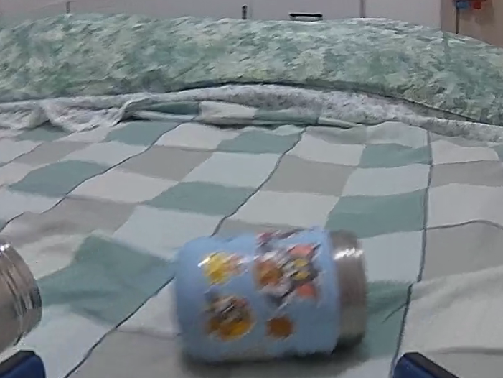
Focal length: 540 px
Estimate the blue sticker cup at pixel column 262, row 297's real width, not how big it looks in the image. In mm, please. That'd be about 79 mm.
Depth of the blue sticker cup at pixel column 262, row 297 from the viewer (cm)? 30.9 cm.
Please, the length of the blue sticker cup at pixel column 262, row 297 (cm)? 11.7 cm or so.
